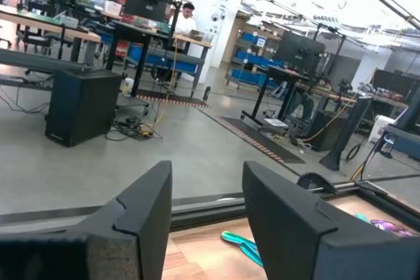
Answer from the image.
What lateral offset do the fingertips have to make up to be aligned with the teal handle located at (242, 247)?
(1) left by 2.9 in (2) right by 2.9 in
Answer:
(2) right by 2.9 in
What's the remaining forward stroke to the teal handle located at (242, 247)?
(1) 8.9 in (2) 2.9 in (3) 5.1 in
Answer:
(1) 8.9 in
